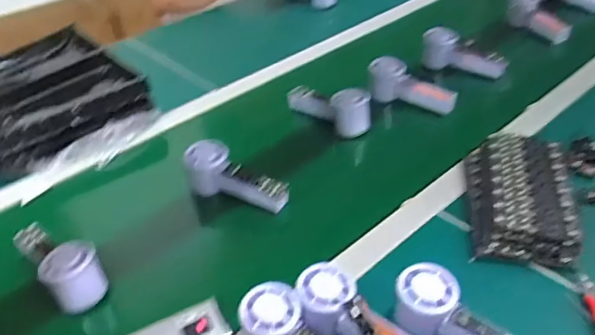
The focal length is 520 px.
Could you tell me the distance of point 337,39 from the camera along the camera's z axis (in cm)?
111.2

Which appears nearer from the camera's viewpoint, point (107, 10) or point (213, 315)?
point (213, 315)

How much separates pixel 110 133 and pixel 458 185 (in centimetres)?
54.6

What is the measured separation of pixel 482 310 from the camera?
0.58 meters

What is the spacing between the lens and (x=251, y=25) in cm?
142.9

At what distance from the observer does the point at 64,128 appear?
0.81 m

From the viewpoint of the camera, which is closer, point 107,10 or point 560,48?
point 560,48

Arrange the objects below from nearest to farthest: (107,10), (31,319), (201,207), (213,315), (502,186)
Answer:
(213,315) → (31,319) → (502,186) → (201,207) → (107,10)

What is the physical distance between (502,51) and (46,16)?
2.14 m

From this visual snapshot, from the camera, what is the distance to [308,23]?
1360mm

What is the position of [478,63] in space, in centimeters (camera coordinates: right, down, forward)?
(33.3, -19.1, 95.2)

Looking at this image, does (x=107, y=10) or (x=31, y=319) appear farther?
(x=107, y=10)

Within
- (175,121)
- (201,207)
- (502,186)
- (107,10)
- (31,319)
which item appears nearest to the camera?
(31,319)

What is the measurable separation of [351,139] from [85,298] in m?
0.47

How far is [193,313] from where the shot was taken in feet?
1.28

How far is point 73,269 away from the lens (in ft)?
1.84

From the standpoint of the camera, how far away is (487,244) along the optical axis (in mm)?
603

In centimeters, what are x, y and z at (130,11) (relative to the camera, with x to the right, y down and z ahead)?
(-80.1, -74.8, 249.0)

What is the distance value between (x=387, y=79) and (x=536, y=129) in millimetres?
256

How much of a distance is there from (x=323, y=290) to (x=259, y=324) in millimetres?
72

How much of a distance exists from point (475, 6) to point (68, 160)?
1.37m

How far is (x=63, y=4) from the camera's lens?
2.48 metres

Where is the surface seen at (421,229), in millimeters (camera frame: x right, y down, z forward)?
(161, 81, 672)
